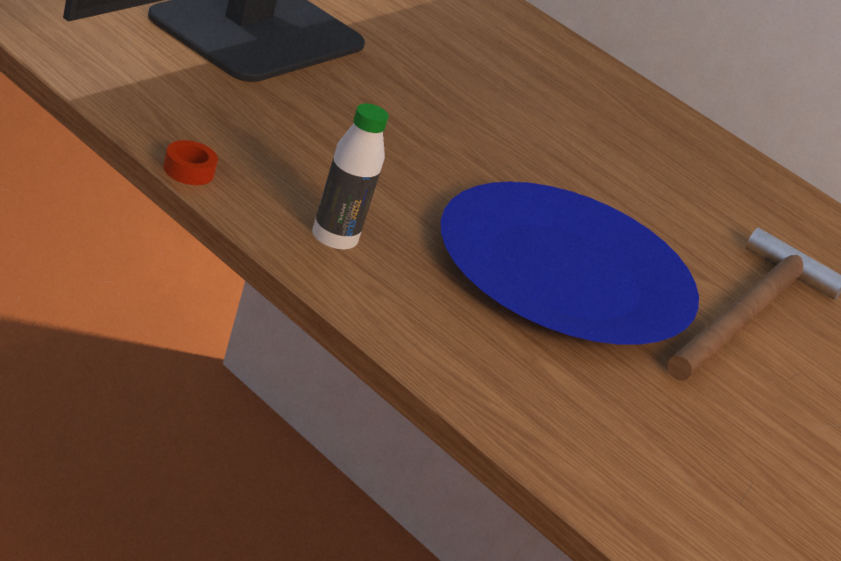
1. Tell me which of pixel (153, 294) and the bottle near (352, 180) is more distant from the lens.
pixel (153, 294)
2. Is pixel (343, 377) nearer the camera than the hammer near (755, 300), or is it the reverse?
hammer near (755, 300)
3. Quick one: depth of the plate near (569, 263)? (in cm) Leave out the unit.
155
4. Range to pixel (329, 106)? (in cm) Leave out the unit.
168
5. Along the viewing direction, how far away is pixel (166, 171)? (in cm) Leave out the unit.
148
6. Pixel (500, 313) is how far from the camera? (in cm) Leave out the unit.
144
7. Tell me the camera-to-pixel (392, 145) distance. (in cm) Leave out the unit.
165
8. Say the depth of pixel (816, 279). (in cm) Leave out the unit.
164
